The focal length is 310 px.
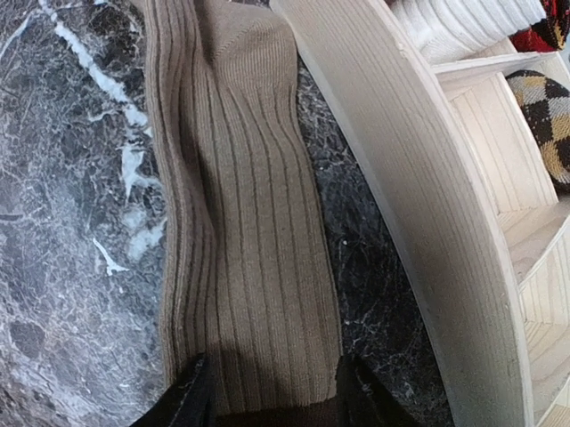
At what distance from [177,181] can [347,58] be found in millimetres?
75

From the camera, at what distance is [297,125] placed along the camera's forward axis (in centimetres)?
12.1

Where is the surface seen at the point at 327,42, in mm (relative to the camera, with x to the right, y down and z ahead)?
(20, -68, 106)

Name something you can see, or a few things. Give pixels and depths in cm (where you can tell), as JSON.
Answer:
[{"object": "white rolled sock", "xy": [463, 22], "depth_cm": 9.0}, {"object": "argyle sock", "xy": [548, 116]}]

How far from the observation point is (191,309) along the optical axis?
0.10m

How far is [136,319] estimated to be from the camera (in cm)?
9.8

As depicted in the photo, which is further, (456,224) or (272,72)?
(272,72)

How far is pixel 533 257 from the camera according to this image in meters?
0.08

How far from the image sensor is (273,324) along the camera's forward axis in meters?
0.11

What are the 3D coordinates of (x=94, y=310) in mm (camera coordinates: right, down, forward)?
(-67, 36, 95)

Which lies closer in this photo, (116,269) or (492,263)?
(492,263)

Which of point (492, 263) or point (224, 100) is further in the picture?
point (224, 100)

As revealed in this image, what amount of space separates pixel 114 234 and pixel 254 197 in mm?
54

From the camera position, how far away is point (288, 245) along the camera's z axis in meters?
0.11

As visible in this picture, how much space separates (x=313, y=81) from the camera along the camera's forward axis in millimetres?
129

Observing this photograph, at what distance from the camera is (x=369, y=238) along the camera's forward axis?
0.12m

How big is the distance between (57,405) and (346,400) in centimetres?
11.1
